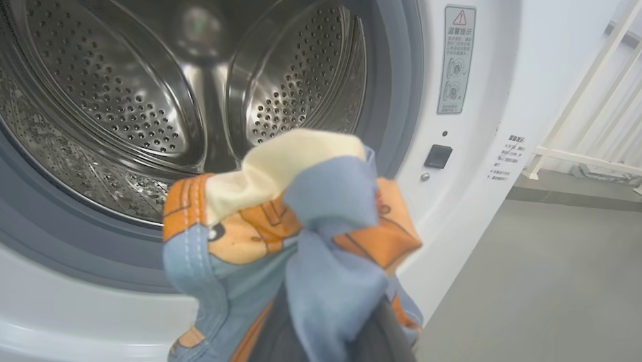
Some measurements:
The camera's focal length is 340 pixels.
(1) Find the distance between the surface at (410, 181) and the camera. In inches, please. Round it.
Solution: 12 in
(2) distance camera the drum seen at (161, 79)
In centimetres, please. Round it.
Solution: 49 cm
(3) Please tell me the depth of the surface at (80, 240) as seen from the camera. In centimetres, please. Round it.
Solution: 26 cm
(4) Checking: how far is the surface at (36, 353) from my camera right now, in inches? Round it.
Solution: 10 in
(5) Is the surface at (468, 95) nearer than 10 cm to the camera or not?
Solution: no
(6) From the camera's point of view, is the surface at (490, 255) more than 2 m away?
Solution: no
